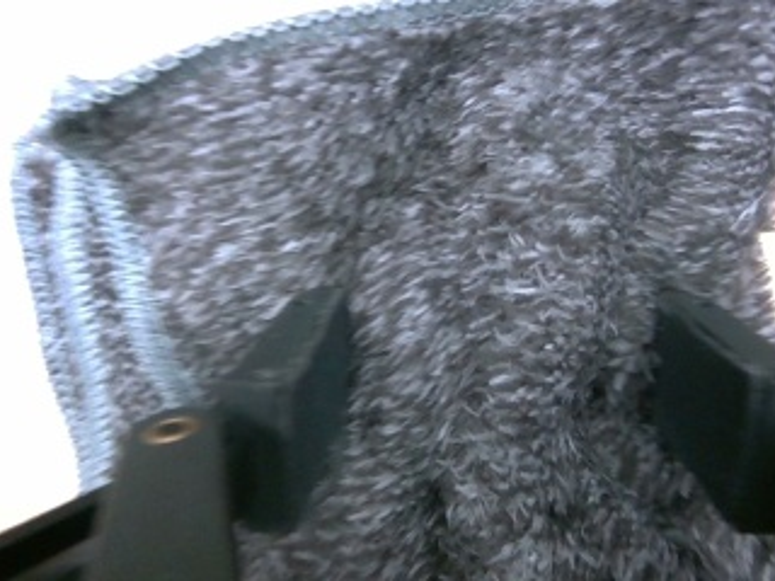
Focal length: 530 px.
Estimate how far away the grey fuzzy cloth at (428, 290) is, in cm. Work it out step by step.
Actual size ≈ 13.6 cm
Edges: (35, 290), (766, 290)
Size in pixels = 766 - 35 = 731 px
Depth = focal length * actual size / size in pixels = 530 * 13.6 / 731 = 9.9 cm
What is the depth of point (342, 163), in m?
0.102
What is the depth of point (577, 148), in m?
0.103
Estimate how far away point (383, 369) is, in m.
0.092
